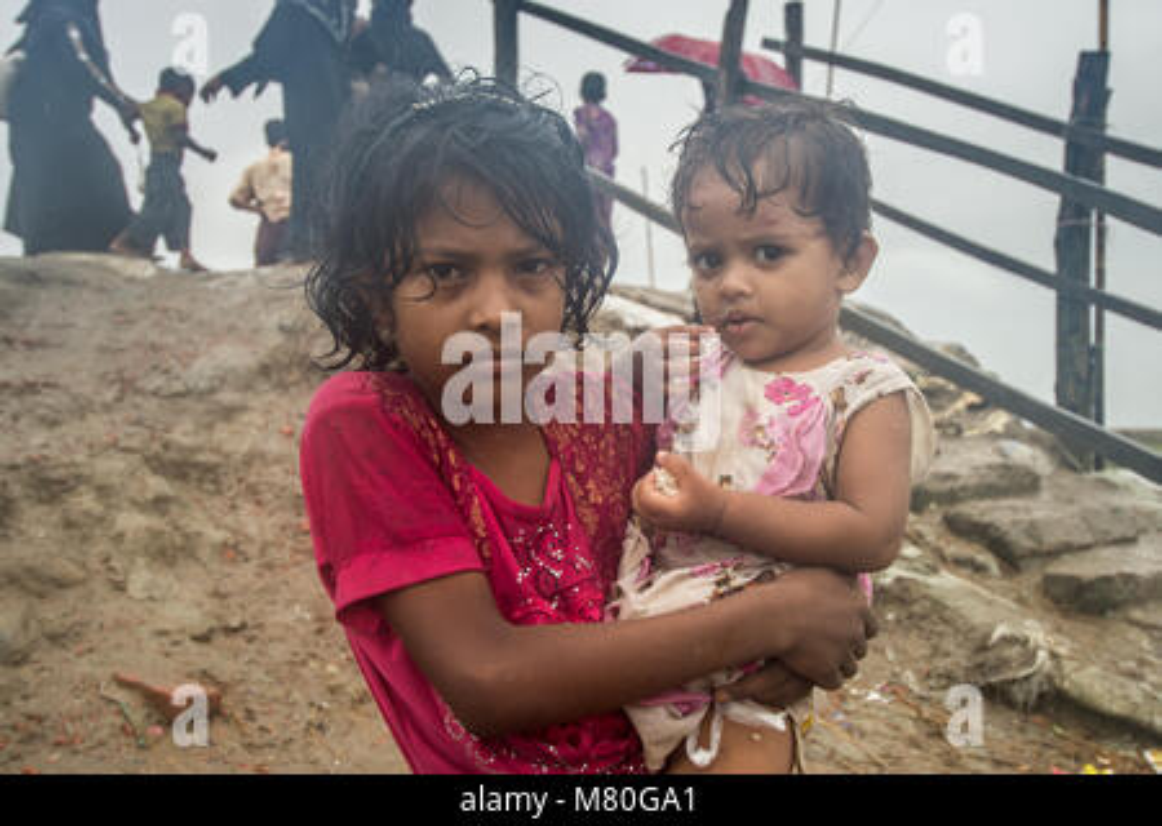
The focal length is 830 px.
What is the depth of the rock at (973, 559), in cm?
432.0
